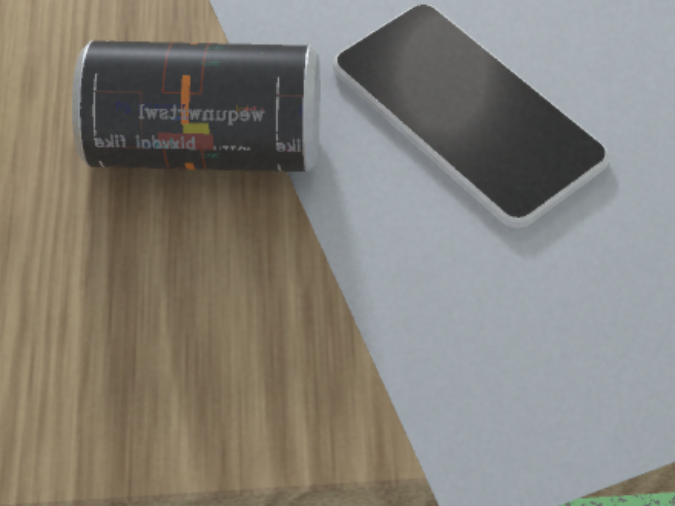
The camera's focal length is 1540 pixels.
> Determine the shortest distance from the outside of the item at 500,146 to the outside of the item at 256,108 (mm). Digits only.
26
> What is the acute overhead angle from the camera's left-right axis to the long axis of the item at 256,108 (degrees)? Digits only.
3
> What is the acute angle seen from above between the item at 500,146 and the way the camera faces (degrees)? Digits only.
38
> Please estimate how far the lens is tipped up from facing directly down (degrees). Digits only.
35
